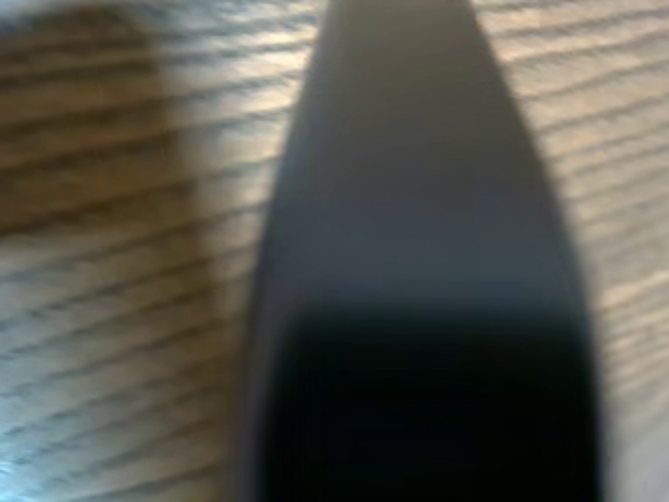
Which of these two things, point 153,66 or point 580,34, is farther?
point 580,34

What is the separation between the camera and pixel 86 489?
125 millimetres

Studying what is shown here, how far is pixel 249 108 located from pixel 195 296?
0.04 meters

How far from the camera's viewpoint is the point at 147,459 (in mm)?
132

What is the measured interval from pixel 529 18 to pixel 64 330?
12.8cm

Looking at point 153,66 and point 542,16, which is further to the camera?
point 542,16

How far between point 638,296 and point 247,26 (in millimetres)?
188

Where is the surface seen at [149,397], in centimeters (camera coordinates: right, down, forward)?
(-3.6, 2.9, 12.8)

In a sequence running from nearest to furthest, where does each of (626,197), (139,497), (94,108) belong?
(94,108) → (139,497) → (626,197)

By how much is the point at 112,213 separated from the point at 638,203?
179mm

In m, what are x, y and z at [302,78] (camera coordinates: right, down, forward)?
(-0.006, -0.034, 0.128)

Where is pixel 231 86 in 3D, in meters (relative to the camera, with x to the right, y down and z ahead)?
(-0.019, -0.030, 0.119)

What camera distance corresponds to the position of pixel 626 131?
201 mm

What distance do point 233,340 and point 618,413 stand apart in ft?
0.63

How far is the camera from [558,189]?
19.0 cm

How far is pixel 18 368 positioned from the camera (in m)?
0.11

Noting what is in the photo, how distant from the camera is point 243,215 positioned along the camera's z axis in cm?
12.8

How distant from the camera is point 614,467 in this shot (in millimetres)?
275

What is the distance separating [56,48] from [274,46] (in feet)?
0.13

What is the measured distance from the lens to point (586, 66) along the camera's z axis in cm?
17.9

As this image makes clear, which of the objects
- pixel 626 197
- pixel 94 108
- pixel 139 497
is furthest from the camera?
pixel 626 197

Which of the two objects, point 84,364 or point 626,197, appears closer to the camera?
point 84,364

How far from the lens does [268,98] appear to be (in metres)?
0.12
